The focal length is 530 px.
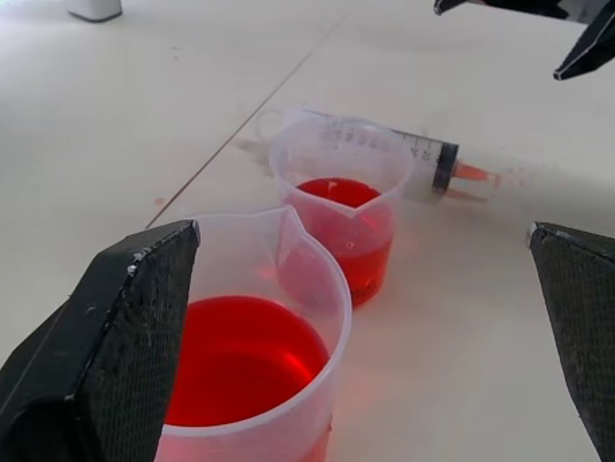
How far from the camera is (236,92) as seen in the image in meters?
0.496

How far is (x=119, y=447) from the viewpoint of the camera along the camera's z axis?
0.067m

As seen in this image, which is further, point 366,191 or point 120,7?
point 120,7

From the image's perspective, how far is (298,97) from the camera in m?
0.491

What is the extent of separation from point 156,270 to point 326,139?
0.262 m

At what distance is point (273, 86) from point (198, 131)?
0.099 m

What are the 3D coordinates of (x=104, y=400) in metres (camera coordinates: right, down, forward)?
(-0.024, 0.020, 0.063)

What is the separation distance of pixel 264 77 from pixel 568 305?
0.467 meters

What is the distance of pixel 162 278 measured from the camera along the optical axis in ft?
0.274

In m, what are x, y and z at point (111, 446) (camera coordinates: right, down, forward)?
(-0.024, 0.026, 0.065)

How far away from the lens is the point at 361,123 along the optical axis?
0.325 m

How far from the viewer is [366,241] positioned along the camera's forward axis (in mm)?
295

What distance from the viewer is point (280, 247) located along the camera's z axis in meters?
0.233

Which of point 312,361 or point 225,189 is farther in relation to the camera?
point 225,189

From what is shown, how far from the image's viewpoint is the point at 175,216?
0.372 m

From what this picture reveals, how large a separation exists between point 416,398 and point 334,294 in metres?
0.095

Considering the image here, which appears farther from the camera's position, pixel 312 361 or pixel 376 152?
pixel 376 152

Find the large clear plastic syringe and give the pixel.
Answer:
[425, 155]
